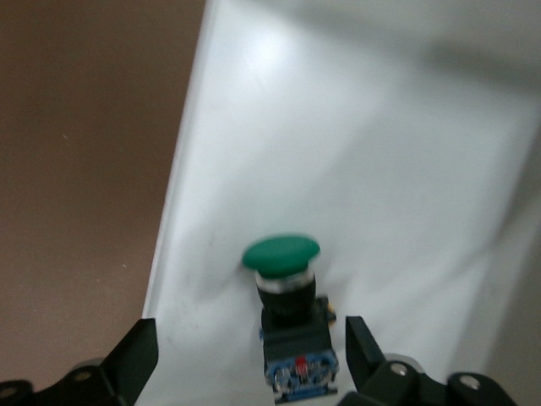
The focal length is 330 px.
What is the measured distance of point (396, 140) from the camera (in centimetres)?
23.8

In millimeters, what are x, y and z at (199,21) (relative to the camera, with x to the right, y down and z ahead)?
(-53, -134, 238)

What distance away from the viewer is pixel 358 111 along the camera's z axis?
23.4 cm

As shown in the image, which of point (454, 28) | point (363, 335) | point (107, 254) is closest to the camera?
point (363, 335)

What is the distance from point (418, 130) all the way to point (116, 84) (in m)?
0.226

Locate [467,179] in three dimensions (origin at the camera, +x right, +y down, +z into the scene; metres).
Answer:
(0.142, -0.018, 0.237)

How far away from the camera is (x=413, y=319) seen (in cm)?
25.6

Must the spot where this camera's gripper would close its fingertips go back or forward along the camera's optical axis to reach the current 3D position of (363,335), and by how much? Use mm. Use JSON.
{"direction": "back", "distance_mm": 35}

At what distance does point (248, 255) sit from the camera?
0.738 ft

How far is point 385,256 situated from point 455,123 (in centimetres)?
11.0

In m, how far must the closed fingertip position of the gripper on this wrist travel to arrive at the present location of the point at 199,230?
0.103

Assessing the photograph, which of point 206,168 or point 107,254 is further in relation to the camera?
point 107,254

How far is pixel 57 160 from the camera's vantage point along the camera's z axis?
249mm

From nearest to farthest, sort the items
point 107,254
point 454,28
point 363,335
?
point 363,335, point 454,28, point 107,254

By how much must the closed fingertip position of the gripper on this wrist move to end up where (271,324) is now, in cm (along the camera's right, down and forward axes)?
(1.0, 1.8, 4.8)

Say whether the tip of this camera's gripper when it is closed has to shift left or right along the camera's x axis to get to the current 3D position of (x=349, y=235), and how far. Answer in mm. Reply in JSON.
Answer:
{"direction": "right", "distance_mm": 69}

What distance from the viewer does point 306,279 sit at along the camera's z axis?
0.678ft

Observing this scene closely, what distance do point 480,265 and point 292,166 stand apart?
6.40 inches

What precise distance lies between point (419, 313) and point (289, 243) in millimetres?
124

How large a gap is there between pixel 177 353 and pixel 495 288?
0.253 metres

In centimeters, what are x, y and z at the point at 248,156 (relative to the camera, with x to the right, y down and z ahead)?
(-1.8, -3.5, 23.7)

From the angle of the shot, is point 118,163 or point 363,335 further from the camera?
point 118,163

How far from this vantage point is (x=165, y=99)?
0.812 ft

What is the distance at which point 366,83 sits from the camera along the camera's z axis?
9.12 inches

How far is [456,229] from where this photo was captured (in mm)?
243

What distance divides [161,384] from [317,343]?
0.160 m
